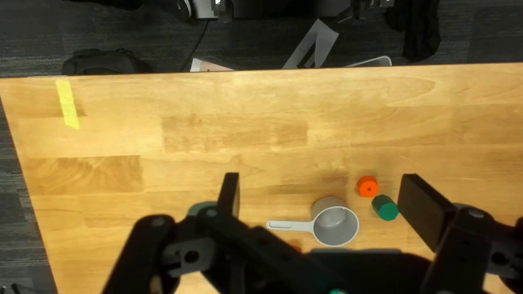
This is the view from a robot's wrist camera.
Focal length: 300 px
(1) Turn the photo upside down with a half-turn. Is the yellow tape strip at <62, 83> then to the left or right of the green block at <384, 205>?
Solution: right
(2) If the green block at <384, 205> rolls and bumps the yellow tape strip at <62, 83>, does the yellow tape strip at <62, 83> get pushed right or left as the camera sees it?
Solution: left
